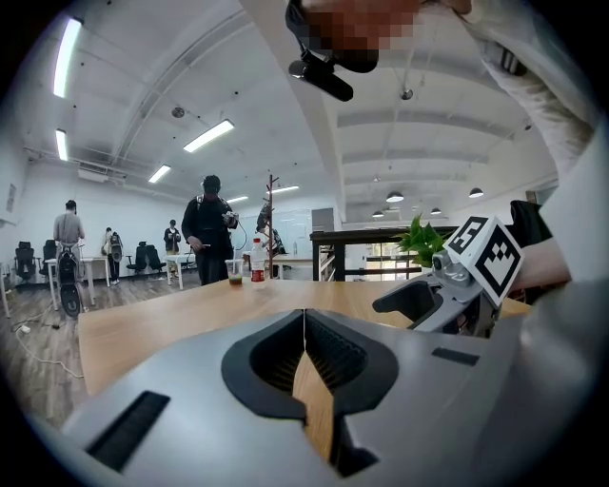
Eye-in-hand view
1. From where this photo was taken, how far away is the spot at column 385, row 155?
roughly 145.0 inches
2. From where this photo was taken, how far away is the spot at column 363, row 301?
roughly 17.4 inches
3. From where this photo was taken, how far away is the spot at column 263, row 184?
roughly 230.2 inches
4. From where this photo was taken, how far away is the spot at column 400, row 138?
roughly 113.7 inches
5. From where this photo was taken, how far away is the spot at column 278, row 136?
roughly 124.1 inches
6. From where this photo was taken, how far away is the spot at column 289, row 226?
roughly 224.7 inches
